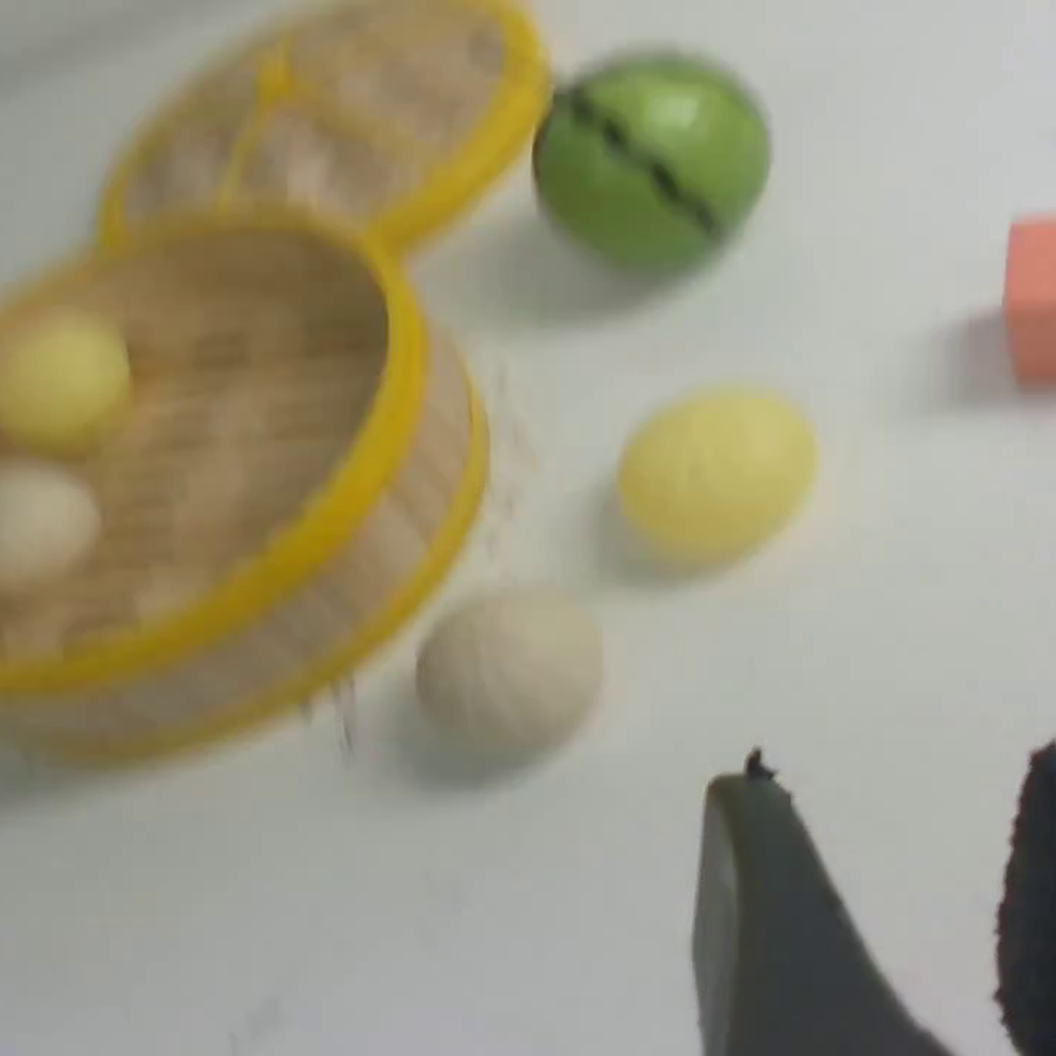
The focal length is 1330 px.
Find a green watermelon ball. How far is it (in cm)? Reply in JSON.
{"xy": [654, 129], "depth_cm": 39.5}
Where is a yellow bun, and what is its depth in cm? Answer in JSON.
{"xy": [60, 379], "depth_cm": 48.0}
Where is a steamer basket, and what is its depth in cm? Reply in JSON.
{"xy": [289, 474], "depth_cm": 43.3}
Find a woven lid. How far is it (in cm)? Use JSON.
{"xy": [361, 119], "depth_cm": 54.5}
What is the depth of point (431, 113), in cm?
53.8
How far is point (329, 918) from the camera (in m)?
0.365
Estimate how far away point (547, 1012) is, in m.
0.323
